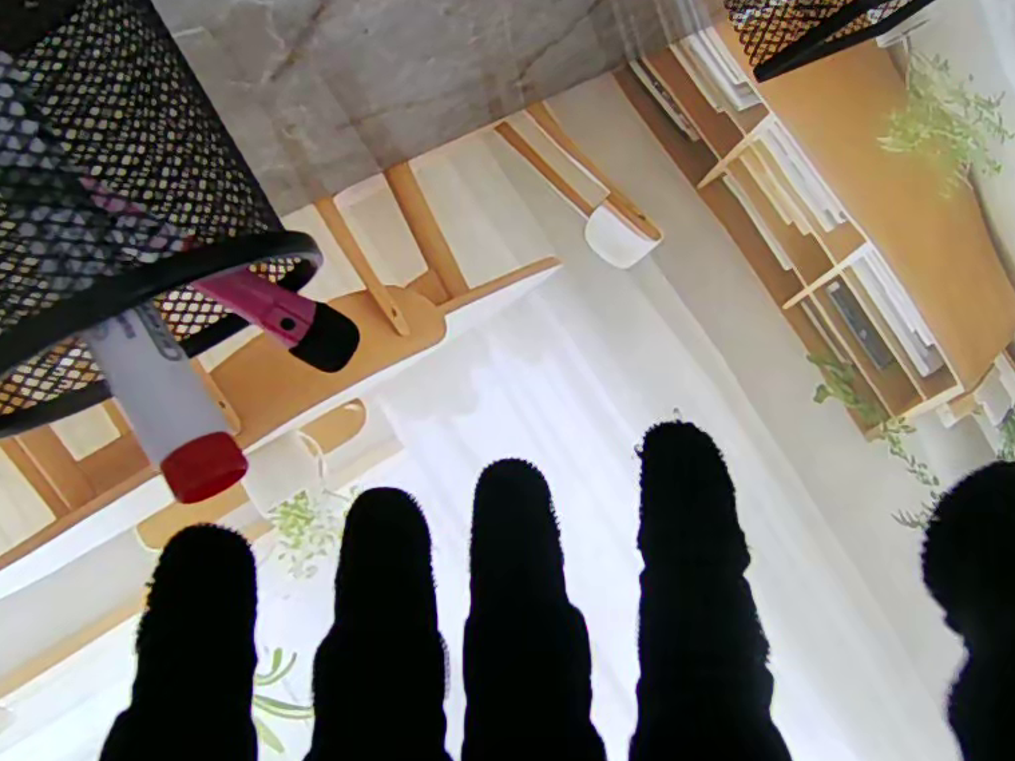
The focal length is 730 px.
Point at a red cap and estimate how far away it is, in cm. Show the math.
Position in the image: (201, 467)
Edge pixels: (169, 484), (239, 449)
Size in pixels = sqrt((239 - 169)^2 + (484 - 449)^2) = 78 px
Real size ≈ 1.3 cm
Distance from the camera = focal length * real size / size in pixels = 730 * 1.3 / 78 = 12.2 cm
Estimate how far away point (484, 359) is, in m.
0.473
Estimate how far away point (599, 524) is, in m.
0.464
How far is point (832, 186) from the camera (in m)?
0.582
